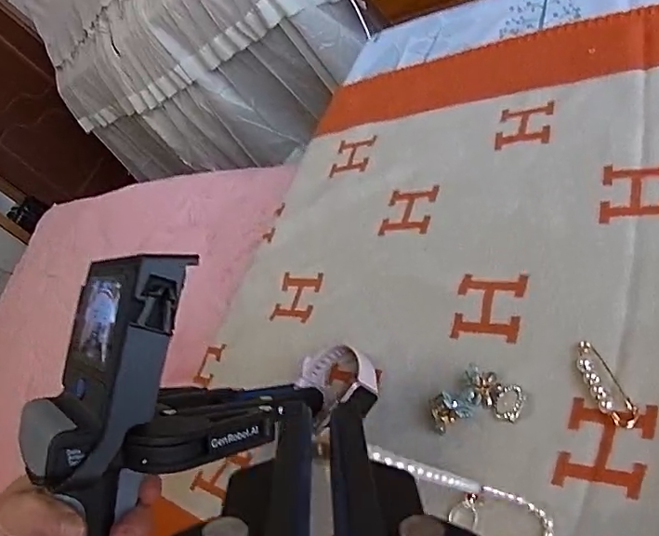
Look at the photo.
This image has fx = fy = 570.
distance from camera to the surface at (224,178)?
99.0 cm or so.

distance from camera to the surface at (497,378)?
29.3 cm or so.

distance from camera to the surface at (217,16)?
133.3 cm or so.

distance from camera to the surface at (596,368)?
25.8 cm or so.

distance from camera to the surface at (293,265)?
47.4 cm or so.

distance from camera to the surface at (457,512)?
26.3 cm or so.

